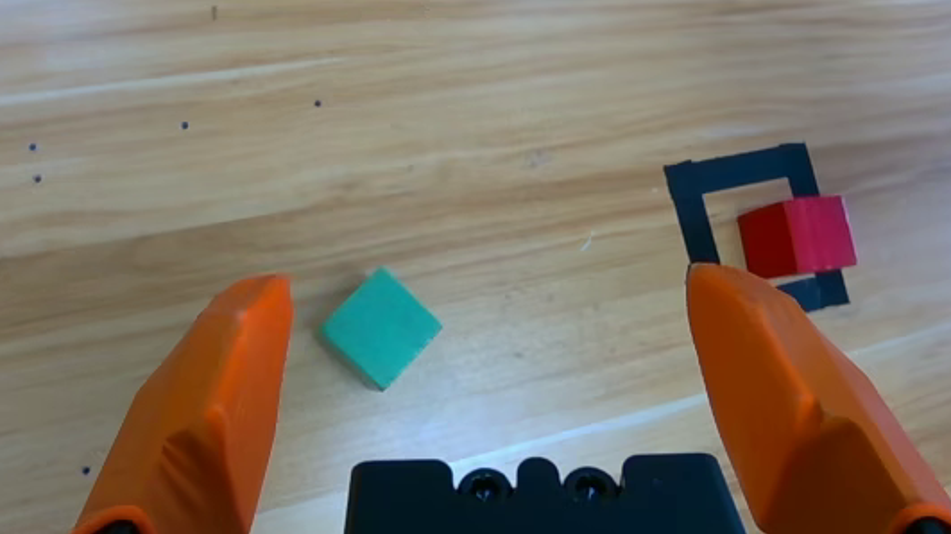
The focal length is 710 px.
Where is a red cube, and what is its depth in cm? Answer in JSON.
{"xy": [796, 237], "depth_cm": 37.7}
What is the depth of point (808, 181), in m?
0.431
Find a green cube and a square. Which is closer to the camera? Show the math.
Green cube: pixel (382, 328), depth ≈ 31.4 cm
Square: pixel (697, 210), depth ≈ 40.9 cm
Compare the depths: 31.4 < 40.9
Closer: green cube
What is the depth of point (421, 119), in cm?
37.9
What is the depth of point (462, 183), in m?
0.378
